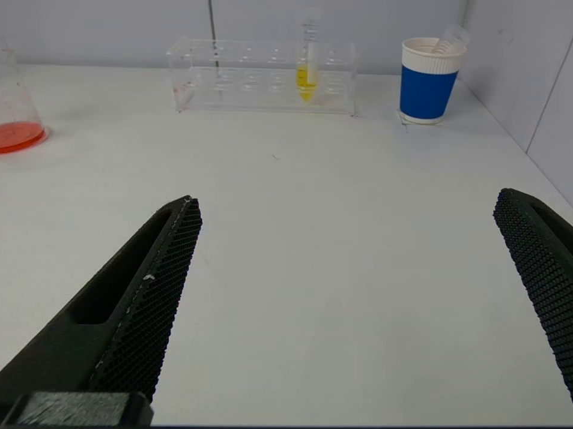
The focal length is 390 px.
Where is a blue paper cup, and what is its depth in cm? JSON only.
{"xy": [430, 69], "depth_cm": 45.8}
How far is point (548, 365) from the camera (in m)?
0.241
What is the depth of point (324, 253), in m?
0.313
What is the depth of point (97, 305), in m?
0.084
